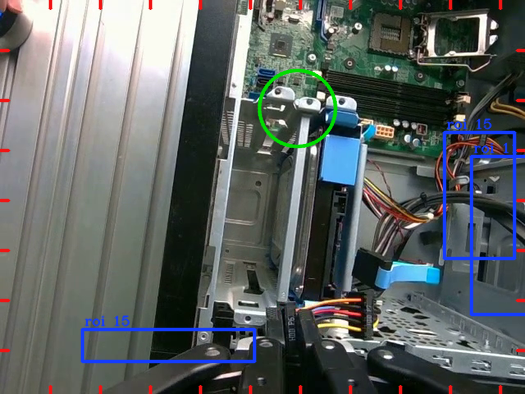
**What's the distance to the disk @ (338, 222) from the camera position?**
~184 mm

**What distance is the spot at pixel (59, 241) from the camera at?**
~319 mm

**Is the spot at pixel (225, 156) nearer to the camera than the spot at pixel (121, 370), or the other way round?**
The spot at pixel (225, 156)

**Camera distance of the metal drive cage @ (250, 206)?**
~331 mm

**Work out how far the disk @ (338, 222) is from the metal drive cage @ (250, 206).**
~157 mm

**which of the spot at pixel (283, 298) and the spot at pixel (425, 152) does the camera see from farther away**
The spot at pixel (425, 152)

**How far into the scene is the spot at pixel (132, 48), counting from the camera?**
~331 mm

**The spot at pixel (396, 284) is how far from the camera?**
~339 mm

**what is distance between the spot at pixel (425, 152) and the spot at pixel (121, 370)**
~377 mm

